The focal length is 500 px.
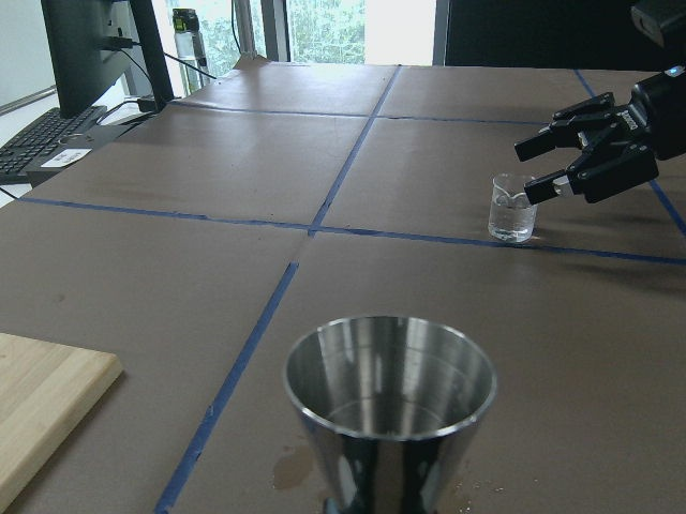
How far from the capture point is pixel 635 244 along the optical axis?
0.519m

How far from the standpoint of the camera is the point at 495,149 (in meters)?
0.746

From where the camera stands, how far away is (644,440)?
32.3 centimetres

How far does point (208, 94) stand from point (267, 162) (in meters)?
0.406

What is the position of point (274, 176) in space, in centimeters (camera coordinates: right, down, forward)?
(-9.5, -11.6, 68.8)

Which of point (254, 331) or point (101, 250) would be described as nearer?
point (254, 331)

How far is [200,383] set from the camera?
0.373m

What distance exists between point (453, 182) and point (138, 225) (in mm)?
395

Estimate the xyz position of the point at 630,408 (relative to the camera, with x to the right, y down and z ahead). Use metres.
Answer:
(0.199, 0.103, 0.345)

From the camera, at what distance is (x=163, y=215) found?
59.8 cm

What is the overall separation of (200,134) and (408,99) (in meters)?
0.405

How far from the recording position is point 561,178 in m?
0.462

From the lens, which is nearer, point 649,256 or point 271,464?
point 271,464

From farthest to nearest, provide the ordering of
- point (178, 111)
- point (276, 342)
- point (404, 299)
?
point (178, 111)
point (404, 299)
point (276, 342)

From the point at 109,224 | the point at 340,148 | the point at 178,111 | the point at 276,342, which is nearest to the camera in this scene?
the point at 276,342

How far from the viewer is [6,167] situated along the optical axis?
93.9 cm

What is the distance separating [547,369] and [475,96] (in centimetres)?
72.9

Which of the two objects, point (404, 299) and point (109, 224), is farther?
point (109, 224)

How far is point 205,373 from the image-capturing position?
38.3 centimetres

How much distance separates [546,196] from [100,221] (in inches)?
19.52

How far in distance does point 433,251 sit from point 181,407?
0.290 m

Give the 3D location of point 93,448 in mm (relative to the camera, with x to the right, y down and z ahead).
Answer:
(-165, 125, 328)

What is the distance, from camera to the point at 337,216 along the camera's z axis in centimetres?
58.7
